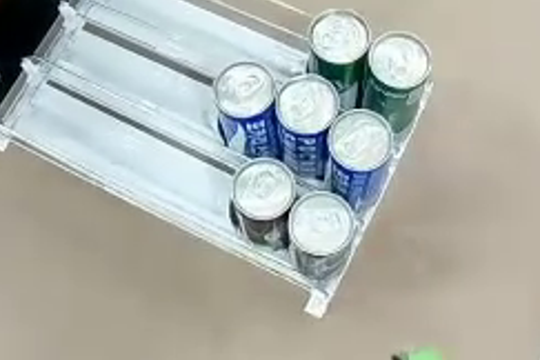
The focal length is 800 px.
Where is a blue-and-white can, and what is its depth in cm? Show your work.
Position in the image: (361, 136)
Edges: (330, 160), (390, 160)
Size in the image = 390 - 330 = 60 px
Physical size ≈ 4.8 cm
Depth = focal length × physical size / size in the image = 800 × 4.8 / 60 = 64.0 cm
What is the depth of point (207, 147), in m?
0.78
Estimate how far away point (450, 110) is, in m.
0.76
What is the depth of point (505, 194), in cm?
72.1
